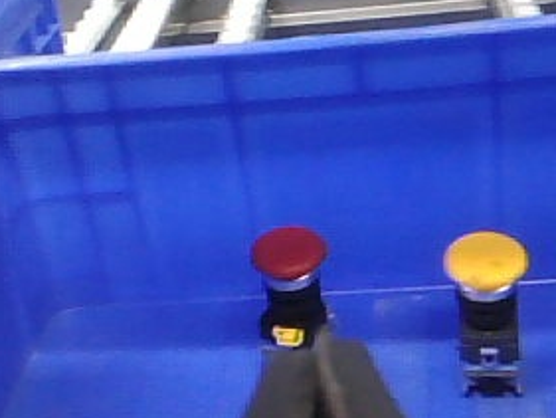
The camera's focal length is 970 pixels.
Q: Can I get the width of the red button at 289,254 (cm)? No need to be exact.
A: 4 cm.
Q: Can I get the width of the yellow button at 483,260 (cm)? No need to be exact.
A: 4 cm.
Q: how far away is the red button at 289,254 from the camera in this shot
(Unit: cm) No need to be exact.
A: 48 cm.
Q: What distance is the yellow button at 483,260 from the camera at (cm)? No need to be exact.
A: 45 cm.
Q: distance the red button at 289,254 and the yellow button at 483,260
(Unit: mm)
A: 95 mm.
